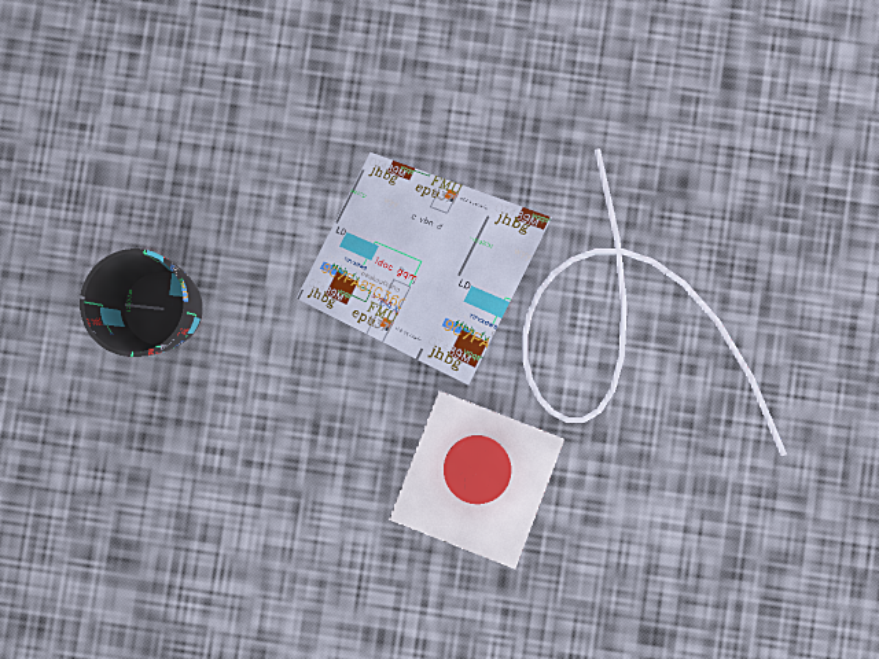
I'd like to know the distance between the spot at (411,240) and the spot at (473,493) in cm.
15.9
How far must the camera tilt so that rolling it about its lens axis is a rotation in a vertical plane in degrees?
87
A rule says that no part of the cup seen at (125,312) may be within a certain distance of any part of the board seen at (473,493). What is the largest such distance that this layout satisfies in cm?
15.4
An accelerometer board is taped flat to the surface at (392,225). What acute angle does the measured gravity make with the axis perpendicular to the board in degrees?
29
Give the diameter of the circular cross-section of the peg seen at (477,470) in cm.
4.2
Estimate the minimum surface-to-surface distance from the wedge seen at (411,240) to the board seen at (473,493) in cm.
1.0
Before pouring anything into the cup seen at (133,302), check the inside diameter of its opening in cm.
5.8
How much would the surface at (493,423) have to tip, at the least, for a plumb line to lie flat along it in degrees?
90
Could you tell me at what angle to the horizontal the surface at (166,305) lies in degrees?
0
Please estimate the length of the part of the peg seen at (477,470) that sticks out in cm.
0.6
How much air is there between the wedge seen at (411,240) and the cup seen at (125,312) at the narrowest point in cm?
5.9
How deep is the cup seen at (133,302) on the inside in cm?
4.9
